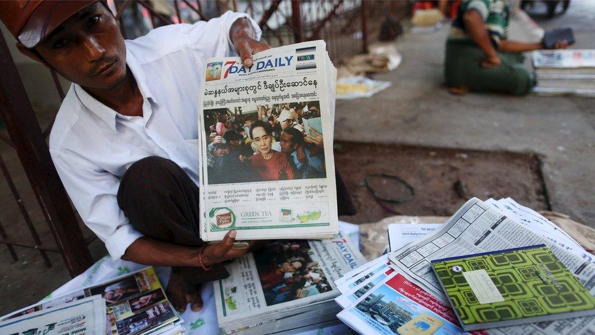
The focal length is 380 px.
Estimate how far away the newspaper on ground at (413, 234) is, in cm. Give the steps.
Endpoints: (386, 228), (442, 225)
True span ≈ 18.6 cm
Span in the image = √((442 − 386)² + (228 − 225)²) = 56 px
Depth = focal length × true span / span in the image = 380 × 18.6 / 56 = 126.2 cm
